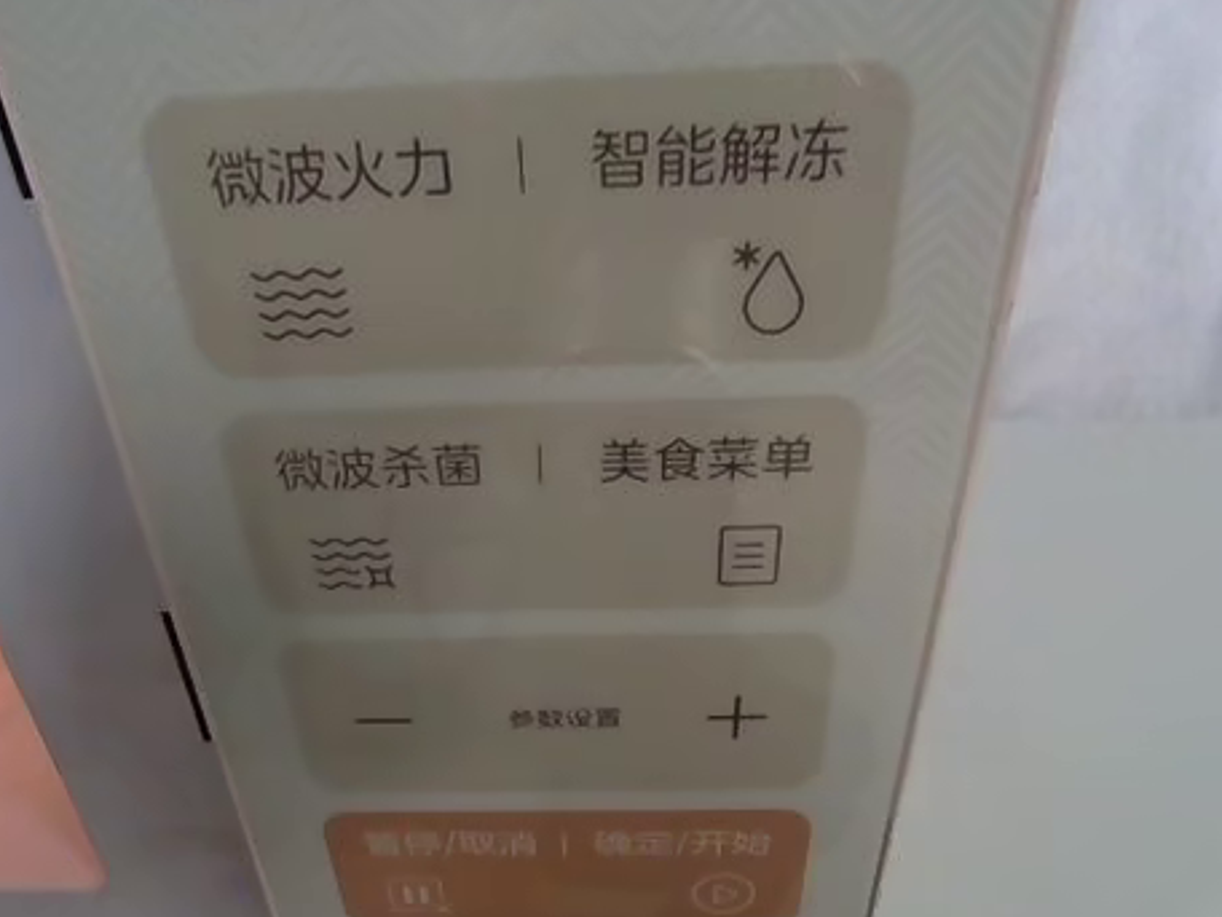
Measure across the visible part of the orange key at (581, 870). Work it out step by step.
Real size ≈ 5.9 cm
Opposite edges: (333, 870), (807, 870)
Size in pixels = 807 - 333 = 474 px
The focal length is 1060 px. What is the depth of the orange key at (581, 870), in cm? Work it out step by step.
Distance from the camera = focal length × real size / size in pixels = 1060 × 5.9 / 474 = 13.2 cm
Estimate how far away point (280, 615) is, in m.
0.11
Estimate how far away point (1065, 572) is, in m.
0.32
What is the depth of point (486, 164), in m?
0.08
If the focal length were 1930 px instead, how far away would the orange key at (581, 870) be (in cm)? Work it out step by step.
Distance from the camera = focal length × real size / size in pixels = 1930 × 5.9 / 474 = 24.0 cm
